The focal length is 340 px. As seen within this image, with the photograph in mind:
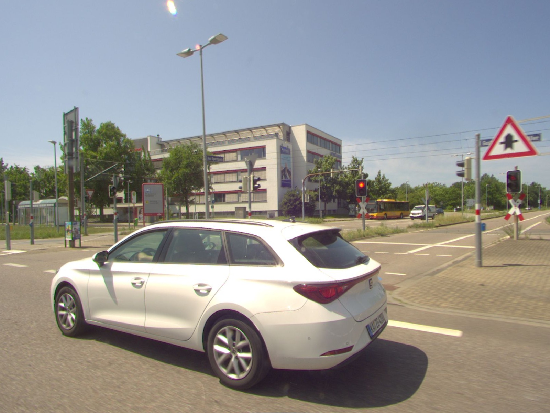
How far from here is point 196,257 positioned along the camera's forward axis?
3772 millimetres

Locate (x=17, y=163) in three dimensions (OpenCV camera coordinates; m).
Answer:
(-48.87, -7.75, 64.94)

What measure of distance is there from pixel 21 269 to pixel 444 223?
3055 cm

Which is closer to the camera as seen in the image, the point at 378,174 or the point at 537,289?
the point at 537,289

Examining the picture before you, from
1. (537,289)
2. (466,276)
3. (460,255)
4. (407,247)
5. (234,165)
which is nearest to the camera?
(537,289)

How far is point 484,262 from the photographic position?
9.65 m

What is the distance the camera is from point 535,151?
5.53 meters

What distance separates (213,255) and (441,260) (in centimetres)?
934

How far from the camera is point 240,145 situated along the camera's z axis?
53901 millimetres

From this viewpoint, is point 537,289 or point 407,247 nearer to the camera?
point 537,289

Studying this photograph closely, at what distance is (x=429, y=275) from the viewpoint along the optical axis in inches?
321

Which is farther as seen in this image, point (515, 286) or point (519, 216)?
point (519, 216)

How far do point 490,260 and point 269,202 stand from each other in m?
41.9

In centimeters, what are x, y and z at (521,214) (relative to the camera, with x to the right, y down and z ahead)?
(1114, 37, 1505)

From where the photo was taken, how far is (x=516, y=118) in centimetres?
584

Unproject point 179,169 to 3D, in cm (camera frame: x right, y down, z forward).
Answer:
(-1252, -470, 4464)

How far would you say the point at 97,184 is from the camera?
1969 inches

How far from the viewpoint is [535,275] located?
7.83 meters

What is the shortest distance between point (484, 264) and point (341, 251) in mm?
8355

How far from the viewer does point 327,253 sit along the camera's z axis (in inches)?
109

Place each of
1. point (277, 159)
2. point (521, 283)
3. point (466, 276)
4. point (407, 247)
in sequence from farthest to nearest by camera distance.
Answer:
point (277, 159)
point (407, 247)
point (466, 276)
point (521, 283)

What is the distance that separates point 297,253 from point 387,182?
6848 cm

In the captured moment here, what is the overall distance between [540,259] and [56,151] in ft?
99.7
